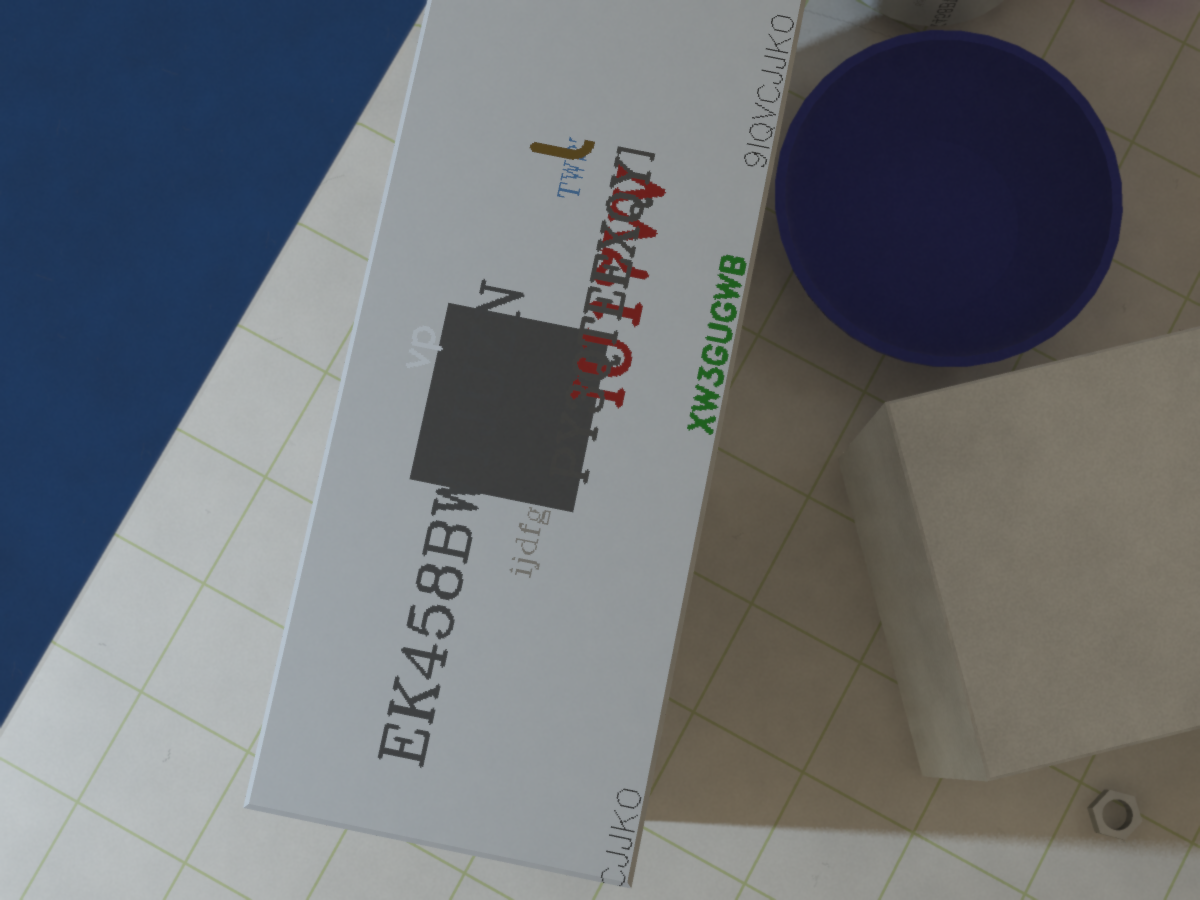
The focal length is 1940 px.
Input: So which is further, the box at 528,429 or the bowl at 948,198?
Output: The bowl
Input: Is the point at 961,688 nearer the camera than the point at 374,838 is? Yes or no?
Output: Yes
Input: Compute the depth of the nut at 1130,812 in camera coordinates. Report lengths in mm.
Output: Roughly 565 mm
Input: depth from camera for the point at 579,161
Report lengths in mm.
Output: Roughly 296 mm
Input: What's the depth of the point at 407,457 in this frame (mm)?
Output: Roughly 289 mm
